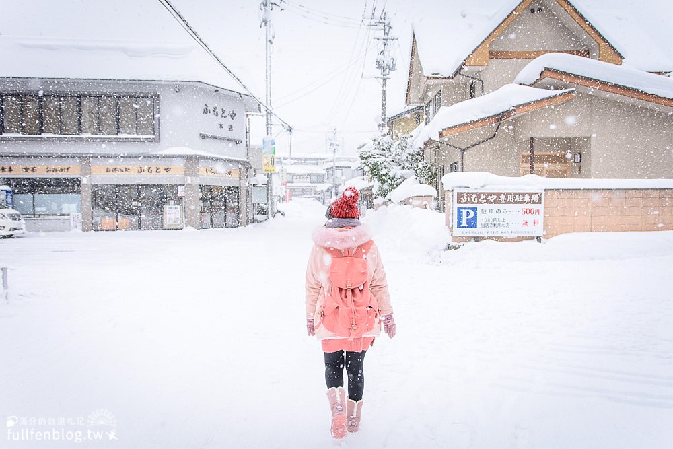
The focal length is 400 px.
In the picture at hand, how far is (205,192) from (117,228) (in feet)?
17.2

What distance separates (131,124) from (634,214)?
23442 millimetres

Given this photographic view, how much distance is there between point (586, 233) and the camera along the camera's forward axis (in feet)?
30.7

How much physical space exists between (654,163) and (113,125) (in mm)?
25001

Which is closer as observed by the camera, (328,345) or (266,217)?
(328,345)

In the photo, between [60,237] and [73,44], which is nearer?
[60,237]

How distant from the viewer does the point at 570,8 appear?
14.7 meters

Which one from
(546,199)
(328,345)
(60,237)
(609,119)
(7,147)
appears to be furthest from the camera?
(7,147)

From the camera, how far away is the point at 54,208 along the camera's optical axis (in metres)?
22.1

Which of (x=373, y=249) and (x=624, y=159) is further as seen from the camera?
(x=624, y=159)

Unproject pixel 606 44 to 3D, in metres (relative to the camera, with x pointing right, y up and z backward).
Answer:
(10.23, 6.82, -15.05)

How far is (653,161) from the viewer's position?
12828 millimetres

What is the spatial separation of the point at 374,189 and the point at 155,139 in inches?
494

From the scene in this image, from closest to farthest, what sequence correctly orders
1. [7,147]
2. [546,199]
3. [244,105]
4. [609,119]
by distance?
[546,199] < [609,119] < [7,147] < [244,105]

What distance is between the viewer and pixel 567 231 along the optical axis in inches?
378

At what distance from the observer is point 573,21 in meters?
15.0

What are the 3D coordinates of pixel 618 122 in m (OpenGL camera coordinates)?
(9.12, 3.30, -12.80)

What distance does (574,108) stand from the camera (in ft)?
42.4

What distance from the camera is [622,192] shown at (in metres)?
9.51

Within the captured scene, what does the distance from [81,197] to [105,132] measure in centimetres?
387

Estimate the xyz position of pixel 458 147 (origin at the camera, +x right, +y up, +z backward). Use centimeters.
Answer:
(451, 286, -1463)

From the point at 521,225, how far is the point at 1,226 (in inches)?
817

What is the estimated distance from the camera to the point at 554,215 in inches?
377
